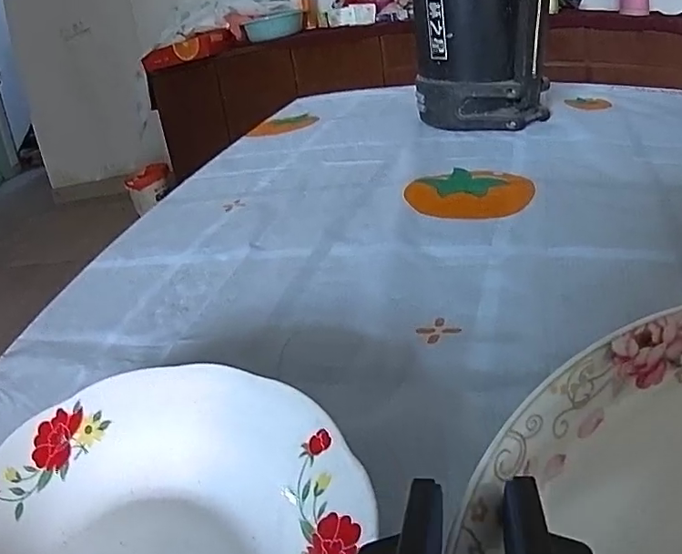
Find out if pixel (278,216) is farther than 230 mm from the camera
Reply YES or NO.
YES.

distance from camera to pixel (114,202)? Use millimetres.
Approximately 3345 mm.

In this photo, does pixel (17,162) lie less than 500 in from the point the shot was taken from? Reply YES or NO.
YES.

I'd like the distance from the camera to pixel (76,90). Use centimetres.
It's 321.7 cm away.

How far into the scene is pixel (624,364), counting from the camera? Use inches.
Close to 5.3 in.

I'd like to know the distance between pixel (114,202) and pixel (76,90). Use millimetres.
Around 799 mm, point to point.

